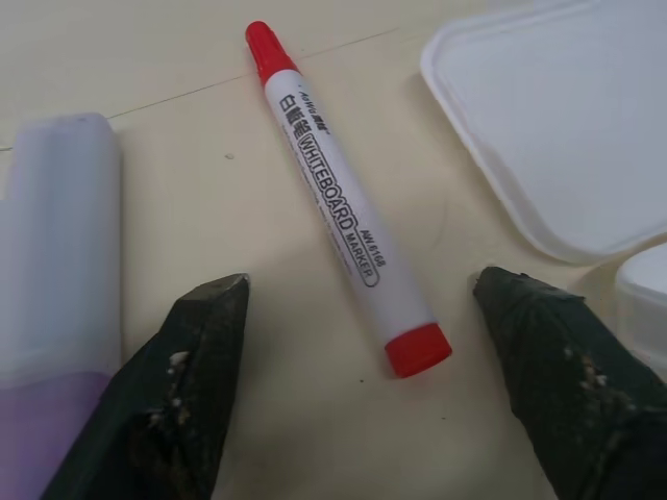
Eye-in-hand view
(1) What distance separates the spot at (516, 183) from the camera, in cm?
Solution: Around 11.9 centimeters
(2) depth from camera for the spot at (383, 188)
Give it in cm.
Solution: Around 12.1 centimeters
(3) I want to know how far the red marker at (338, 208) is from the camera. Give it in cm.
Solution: Around 10.8 centimeters
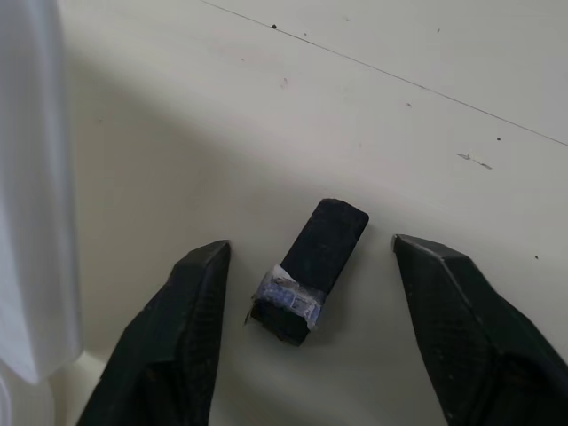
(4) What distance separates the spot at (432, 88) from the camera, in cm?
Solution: Around 13.2 centimeters
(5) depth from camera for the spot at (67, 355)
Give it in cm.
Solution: Around 7.5 centimeters
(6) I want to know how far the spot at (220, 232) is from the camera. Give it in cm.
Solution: Around 10.4 centimeters
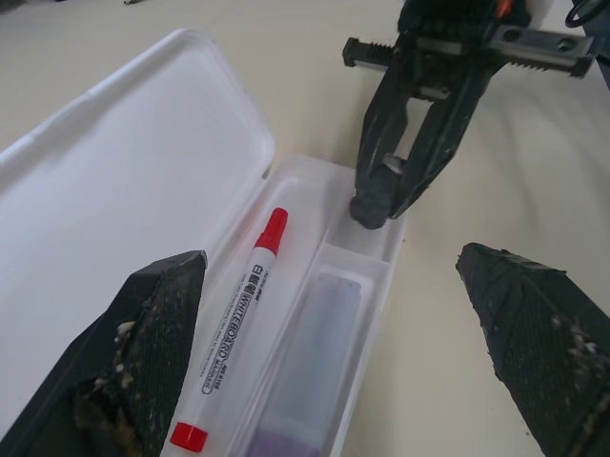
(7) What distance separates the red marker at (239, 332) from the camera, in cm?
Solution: Around 17.8 centimeters
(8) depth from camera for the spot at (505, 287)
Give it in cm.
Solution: Around 8.2 centimeters
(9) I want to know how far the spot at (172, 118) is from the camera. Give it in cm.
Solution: Around 18.6 centimeters
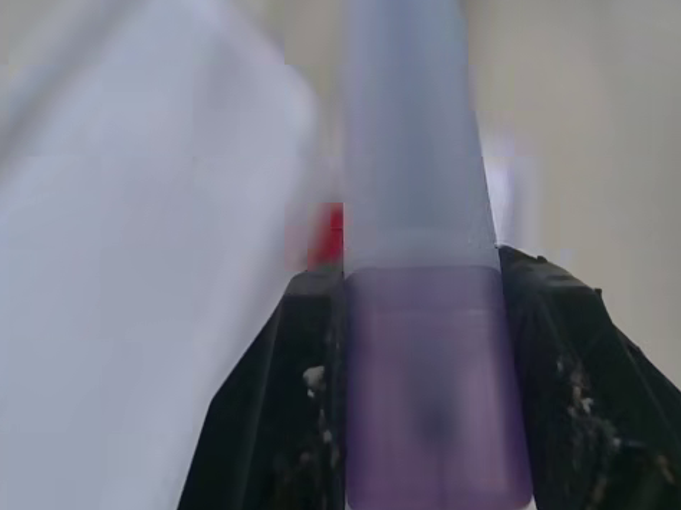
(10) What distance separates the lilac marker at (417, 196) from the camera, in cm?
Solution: Around 9.9 centimeters
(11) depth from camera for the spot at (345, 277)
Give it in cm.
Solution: Around 9.1 centimeters
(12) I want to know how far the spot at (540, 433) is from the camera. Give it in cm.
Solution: Around 7.3 centimeters
